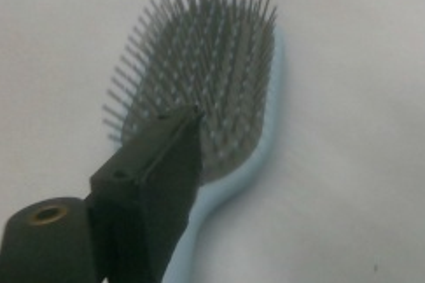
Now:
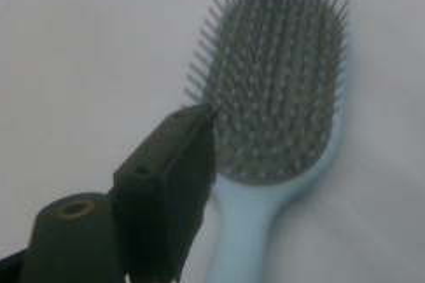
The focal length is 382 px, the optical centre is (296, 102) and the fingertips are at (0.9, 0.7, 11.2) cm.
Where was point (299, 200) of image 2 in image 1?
[231, 201]
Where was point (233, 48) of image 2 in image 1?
[170, 61]
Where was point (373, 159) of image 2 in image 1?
[309, 158]
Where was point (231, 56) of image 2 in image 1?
[168, 69]
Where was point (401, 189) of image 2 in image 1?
[340, 187]
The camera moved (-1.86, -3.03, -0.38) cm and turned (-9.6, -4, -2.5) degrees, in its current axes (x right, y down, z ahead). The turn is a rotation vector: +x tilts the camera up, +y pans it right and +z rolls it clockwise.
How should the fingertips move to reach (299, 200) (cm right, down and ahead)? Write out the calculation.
In image 1: (231, 201)
Lens distortion: small
Without the rotation = (231, 201) rotated by (9.6, 4, 2.5) degrees = (257, 132)
Shift in y = 132 - 200 = -68 px
Pixels from centre = 132 - 102 = 30 px
Depth = (focal length * move down - pixels from centre * move ahead) / shift = (382 * (-3.03) - 30 * (-0.38)) / (-68) = (-1157.46 - (-11.4)) / (-68) = -1146.06 / (-68) = 16.9 cm
Right of the camera = (x - centre x) * depth / focal length = (299 - 296) * 16.9 / 382 = 0.1 cm
Down from the camera = (y - centre y) * depth / focal length = (200 - 102) * 16.9 / 382 = 4.3 cm
Offset = (right, down, depth) - fingertips = (0.1, 4.3, 16.9) - (0.9, 0.7, 11.2) = (-0.8, 3.6, 5.7) cm
Between the fingers? no
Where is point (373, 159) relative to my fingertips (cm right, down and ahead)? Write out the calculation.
In image 1: (309, 158)
Lens distortion: small
Without the rotation = (309, 158) rotated by (9.6, 4, 2.5) degrees = (335, 95)
Shift in y = 95 - 159 = -64 px
Pixels from centre = 95 - 102 = -7 px
Depth = (focal length * move down - pixels from centre * move ahead) / shift = (382 * (-3.03) - (-7) * (-0.38)) / (-64) = (-1157.46 - 2.66) / (-64) = -1160.12 / (-64) = 18.1 cm
Right of the camera = (x - centre x) * depth / focal length = (373 - 296) * 18.1 / 382 = 3.6 cm
Down from the camera = (y - centre y) * depth / focal length = (159 - 102) * 18.1 / 382 = 2.7 cm
Offset = (right, down, depth) - fingertips = (3.6, 2.7, 18.1) - (0.9, 0.7, 11.2) = (2.7, 2.0, 6.9) cm
Between the fingers? no
